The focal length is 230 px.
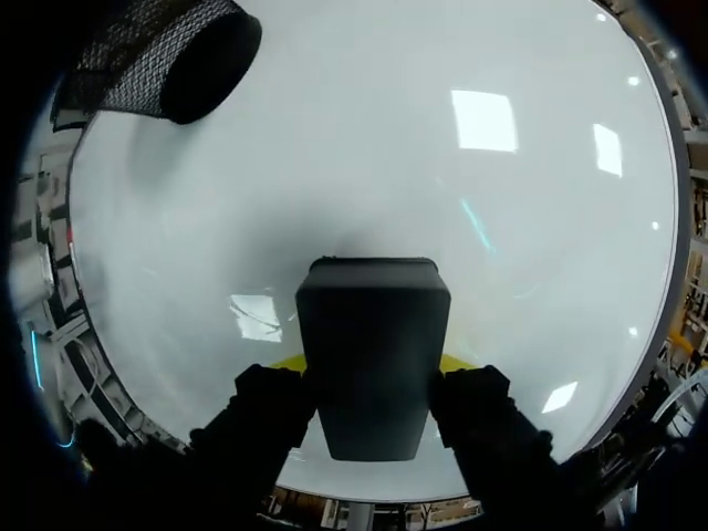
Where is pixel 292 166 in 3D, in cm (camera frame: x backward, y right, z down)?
(-9.1, -3.3, -4.3)

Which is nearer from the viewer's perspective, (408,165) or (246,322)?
(408,165)

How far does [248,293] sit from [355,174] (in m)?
0.081

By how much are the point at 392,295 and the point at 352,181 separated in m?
0.049

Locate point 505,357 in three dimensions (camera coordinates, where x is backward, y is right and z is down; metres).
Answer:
(-0.107, 0.077, 0.051)

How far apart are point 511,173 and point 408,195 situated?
0.048m

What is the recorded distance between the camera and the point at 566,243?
0.085 metres

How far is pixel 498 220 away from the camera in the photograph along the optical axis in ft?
0.288

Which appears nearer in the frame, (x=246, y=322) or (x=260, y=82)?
(x=260, y=82)

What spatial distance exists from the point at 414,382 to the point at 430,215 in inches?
2.68

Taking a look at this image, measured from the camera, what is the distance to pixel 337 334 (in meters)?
0.077

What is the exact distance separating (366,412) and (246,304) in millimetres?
83

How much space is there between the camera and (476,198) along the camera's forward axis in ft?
0.283

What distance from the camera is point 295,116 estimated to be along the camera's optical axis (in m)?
0.084

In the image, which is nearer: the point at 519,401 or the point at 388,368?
the point at 388,368

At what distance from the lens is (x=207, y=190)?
0.320ft

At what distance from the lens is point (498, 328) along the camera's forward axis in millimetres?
102

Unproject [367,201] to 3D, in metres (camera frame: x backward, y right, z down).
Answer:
(-0.092, 0.000, -0.026)

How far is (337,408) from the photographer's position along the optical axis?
0.290 feet

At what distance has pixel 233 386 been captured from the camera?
5.46 inches

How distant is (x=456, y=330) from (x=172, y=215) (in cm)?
17.6
